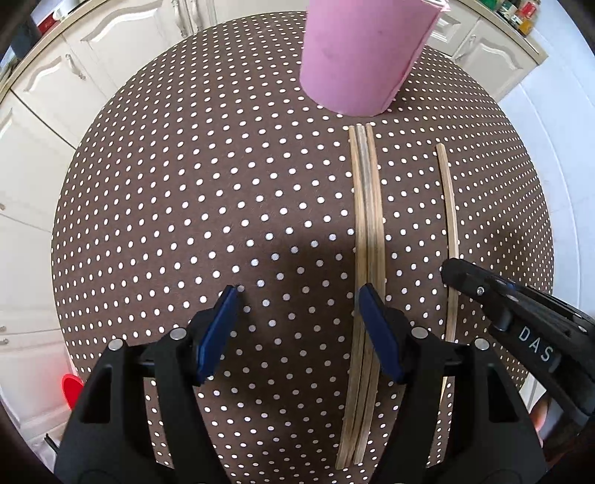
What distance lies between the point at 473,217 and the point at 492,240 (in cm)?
3.3

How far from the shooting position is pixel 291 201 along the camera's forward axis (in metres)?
0.14

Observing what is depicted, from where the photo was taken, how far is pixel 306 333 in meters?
0.12

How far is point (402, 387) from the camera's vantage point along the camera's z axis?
118mm

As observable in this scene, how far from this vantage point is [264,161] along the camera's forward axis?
0.466ft

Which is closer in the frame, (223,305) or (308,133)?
(223,305)

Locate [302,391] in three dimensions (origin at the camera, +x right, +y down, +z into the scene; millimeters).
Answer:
(3, 98, 114)

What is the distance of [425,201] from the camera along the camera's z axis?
0.15 m

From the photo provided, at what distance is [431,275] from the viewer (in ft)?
0.45

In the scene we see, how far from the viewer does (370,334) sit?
0.10 metres

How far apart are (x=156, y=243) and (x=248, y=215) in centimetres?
6.4

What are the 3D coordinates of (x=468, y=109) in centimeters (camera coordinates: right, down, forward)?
(19.6, -13.9, 18.2)

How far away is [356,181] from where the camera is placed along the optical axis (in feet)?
0.47

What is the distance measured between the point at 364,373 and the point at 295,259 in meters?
0.09

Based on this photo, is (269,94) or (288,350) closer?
(288,350)

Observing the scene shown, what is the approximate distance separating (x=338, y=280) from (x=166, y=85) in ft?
0.71

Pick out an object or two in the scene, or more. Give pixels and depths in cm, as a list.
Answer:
- single chopstick [448,208]: 14.7 cm
- dotted bench [167,208]: 13.0 cm
- pink holder [360,56]: 9.8 cm

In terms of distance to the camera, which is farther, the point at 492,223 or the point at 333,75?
the point at 492,223
